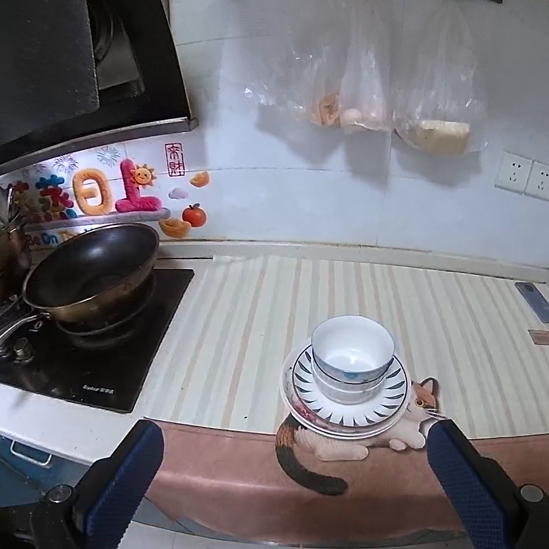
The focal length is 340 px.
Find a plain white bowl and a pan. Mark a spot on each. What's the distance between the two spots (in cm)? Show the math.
Plain white bowl: pixel (353, 350), depth ≈ 51.4 cm
Pan: pixel (84, 285), depth ≈ 65.8 cm
Difference across the image ≈ 57.6 cm
Depth difference = 65.8 − 51.4 = 14.4 cm
Straight-line distance = √(difference across the image² + depth difference²) = √(57.6² + 14.4²) = 59.4 cm
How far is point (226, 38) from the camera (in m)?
0.47
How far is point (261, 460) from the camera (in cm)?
46.4
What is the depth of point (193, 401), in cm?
53.5
